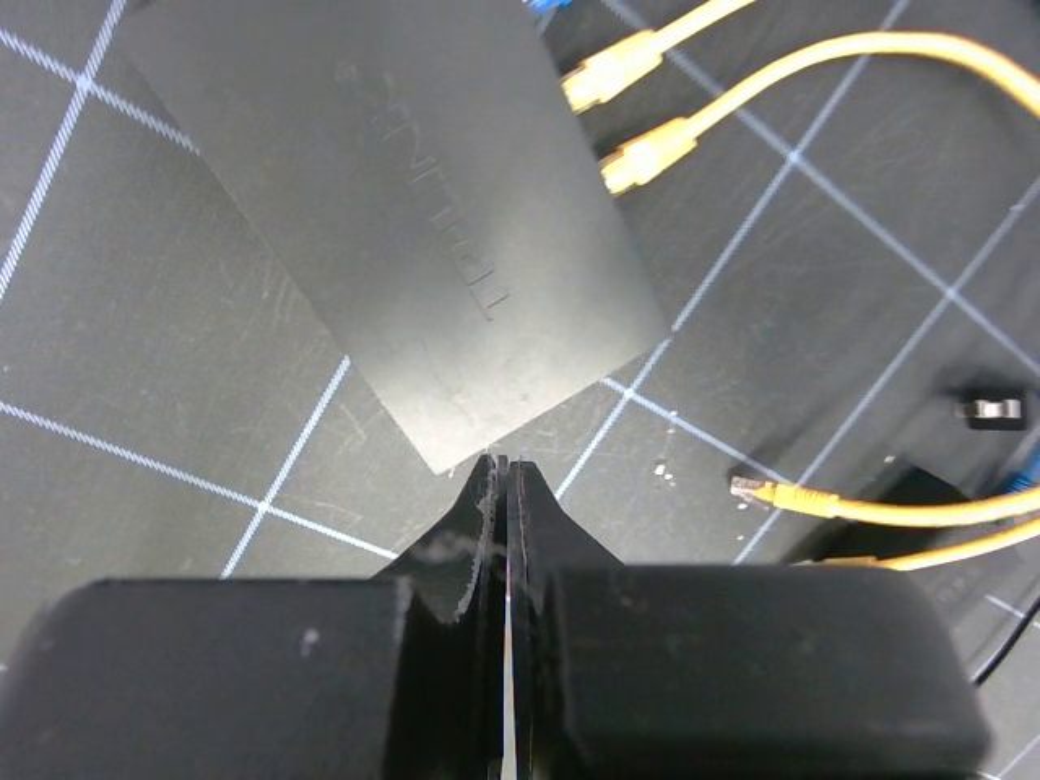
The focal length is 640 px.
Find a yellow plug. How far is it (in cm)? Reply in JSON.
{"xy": [623, 64], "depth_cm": 19.7}
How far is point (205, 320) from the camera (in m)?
0.215
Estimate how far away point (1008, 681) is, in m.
0.399
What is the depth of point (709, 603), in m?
0.033
